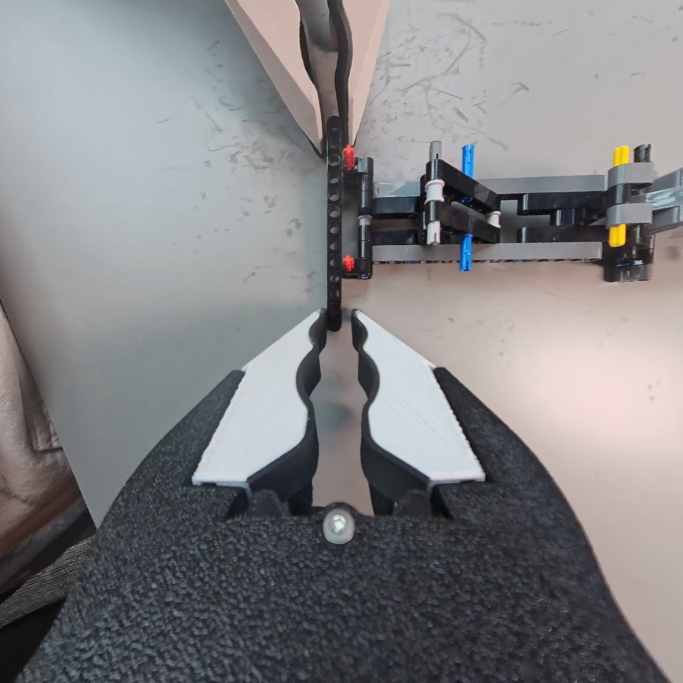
larger camera distance point <260, 489> or the beam at pixel <334, 221> - The beam at pixel <334, 221>
point-to-point distance the assembly at pixel <462, 192>–the beam at pixel <334, 221> - 6.0 centimeters
point <359, 87> or point <64, 334> farther away - Point <64, 334>
range to the assembly at pixel <462, 192> - 12.6 centimeters
range offset point <240, 17> behind point <537, 541> - 5.1 centimeters
point <462, 50> camera range - 15.4 centimeters
point <359, 87> / point <462, 50> distance - 7.7 centimeters
